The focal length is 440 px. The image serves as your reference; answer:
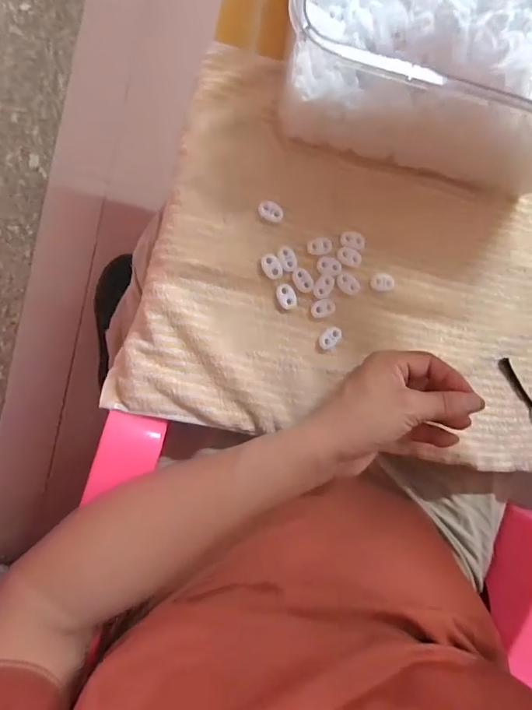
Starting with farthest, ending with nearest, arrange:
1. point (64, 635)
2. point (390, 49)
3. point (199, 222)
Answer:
point (199, 222), point (390, 49), point (64, 635)

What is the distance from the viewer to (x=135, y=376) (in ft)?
1.146

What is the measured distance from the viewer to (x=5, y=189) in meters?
0.791

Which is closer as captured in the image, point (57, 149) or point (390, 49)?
point (390, 49)

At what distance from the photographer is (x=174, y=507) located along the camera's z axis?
1.023ft

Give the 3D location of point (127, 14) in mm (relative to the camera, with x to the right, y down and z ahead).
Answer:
(-251, -619, 804)

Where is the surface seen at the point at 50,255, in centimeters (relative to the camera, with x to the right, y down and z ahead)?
(-38.9, -17.9, 80.0)

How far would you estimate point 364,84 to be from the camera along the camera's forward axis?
0.996ft

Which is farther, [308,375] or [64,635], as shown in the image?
[308,375]

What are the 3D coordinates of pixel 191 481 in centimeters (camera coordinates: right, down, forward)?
(-5.3, 9.1, 31.8)

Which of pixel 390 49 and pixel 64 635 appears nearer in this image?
pixel 64 635

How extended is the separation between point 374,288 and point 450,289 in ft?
0.302

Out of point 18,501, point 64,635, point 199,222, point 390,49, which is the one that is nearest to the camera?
point 64,635

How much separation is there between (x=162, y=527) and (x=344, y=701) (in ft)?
0.489

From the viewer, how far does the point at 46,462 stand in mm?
792

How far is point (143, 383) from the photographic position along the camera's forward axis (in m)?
0.350

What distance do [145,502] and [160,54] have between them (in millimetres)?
836

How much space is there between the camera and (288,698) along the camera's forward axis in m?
0.239

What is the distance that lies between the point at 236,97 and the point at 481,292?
0.949 ft

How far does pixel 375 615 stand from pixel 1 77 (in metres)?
1.005

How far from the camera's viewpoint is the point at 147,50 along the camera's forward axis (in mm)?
814

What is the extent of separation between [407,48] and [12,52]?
81.1 cm

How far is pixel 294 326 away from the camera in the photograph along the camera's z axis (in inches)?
15.07
